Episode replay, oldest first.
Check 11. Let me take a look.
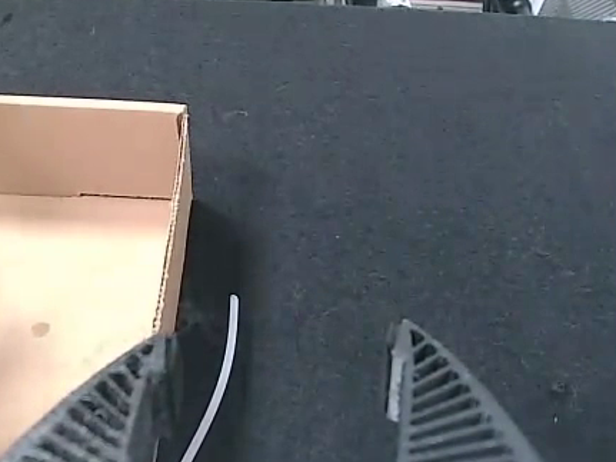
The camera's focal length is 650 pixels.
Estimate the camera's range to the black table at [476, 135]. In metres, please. 0.402
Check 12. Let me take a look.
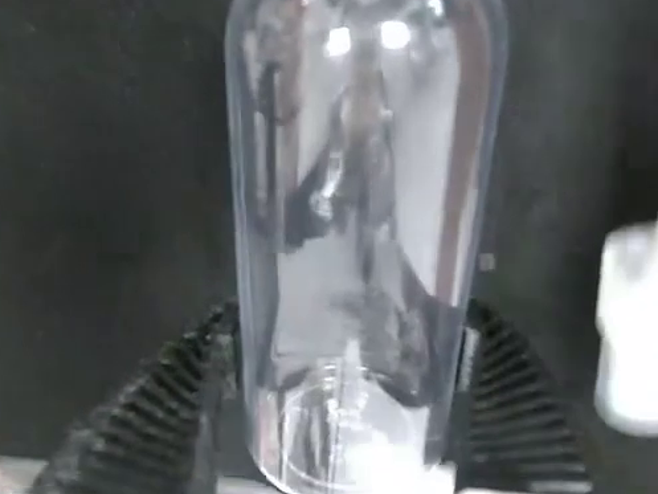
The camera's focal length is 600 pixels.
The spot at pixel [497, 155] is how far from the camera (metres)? 0.121
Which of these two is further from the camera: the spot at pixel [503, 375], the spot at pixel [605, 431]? spot at pixel [605, 431]
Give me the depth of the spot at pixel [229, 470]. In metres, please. 0.166
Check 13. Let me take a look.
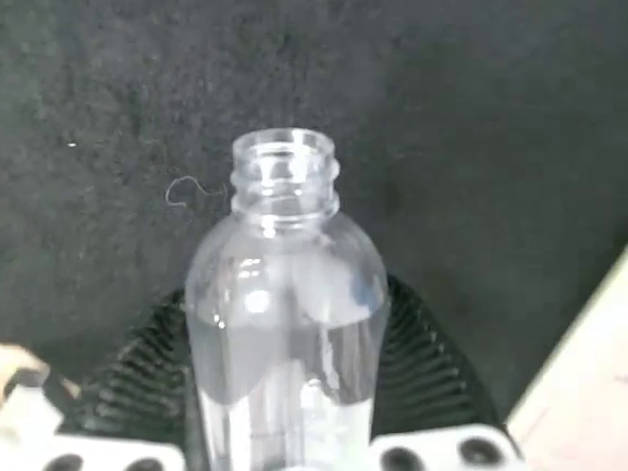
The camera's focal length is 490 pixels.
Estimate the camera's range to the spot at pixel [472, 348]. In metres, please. 0.169
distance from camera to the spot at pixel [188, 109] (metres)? 0.137
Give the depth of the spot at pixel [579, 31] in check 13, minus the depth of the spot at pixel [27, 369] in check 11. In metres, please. -0.163
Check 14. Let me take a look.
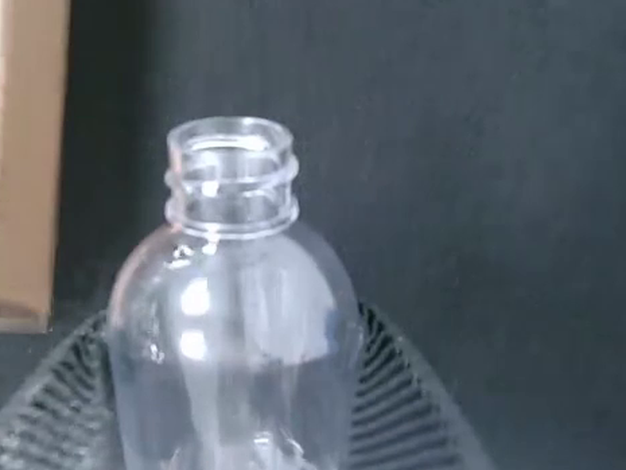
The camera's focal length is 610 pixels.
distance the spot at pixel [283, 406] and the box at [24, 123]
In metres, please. 0.092
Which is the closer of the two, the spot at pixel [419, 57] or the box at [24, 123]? box at [24, 123]
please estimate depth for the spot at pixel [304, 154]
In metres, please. 0.167
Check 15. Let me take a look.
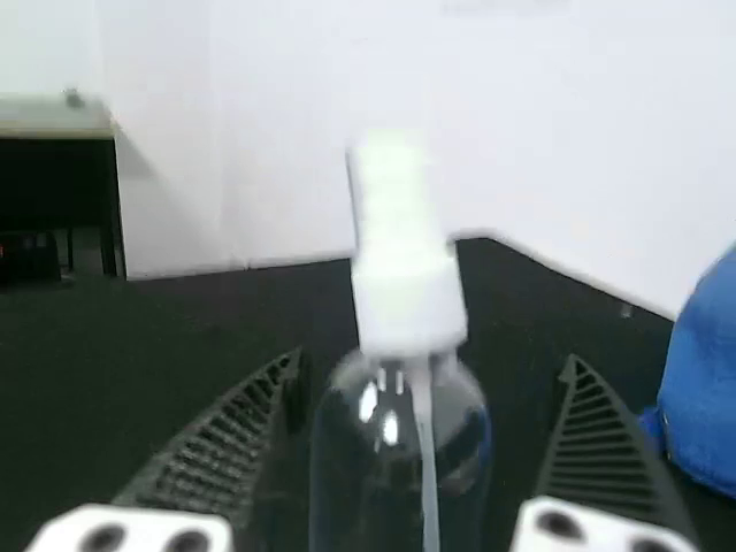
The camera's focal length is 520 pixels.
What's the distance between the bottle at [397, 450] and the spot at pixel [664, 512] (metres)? 0.051
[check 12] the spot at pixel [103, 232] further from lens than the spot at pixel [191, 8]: yep
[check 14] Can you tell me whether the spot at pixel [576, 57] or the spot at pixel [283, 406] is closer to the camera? spot at pixel [283, 406]
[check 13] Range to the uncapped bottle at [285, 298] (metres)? 0.104
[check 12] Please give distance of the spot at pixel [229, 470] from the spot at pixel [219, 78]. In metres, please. 0.107
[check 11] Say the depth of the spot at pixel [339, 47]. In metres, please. 0.451
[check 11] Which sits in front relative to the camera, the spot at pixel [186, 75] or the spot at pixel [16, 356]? spot at pixel [16, 356]
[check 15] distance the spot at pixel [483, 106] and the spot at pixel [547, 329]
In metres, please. 0.312
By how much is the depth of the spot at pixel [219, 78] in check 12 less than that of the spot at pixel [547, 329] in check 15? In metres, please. 0.260
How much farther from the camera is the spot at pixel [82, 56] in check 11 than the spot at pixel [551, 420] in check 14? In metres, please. 0.271
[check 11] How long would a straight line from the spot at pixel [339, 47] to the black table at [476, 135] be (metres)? 0.114
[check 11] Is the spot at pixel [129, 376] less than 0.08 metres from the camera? nope
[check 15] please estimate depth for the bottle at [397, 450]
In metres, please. 0.113
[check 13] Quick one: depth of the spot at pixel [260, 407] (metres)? 0.109
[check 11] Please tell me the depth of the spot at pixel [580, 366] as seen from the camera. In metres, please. 0.305
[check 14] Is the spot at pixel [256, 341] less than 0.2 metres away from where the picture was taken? yep
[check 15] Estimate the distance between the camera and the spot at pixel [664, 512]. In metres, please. 0.079
